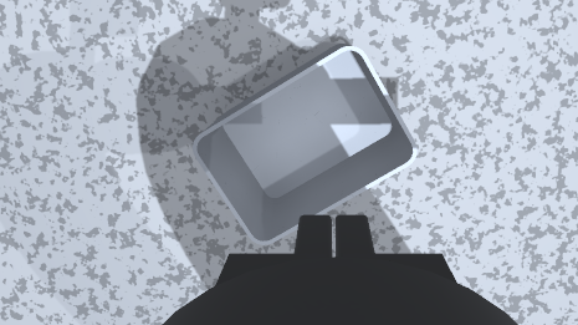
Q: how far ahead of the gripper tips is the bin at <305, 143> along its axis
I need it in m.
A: 0.254 m along the approach axis.
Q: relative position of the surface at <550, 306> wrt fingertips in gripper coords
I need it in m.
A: I'd say 0.184 m right, 0.172 m down and 0.260 m forward.
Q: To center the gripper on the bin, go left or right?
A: Left.
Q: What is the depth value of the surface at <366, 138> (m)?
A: It's 0.387 m away.
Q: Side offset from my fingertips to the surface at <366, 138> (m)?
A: 0.027 m right or so.
